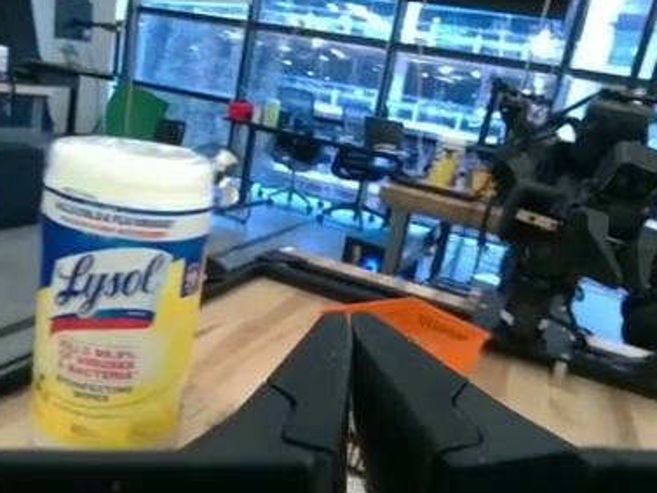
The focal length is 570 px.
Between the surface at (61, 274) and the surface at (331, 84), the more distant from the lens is the surface at (331, 84).
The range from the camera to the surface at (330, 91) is 4.96 m.
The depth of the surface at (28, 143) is 3.84 m.
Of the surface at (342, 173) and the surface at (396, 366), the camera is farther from the surface at (342, 173).
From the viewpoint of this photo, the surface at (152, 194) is 0.34 m away.
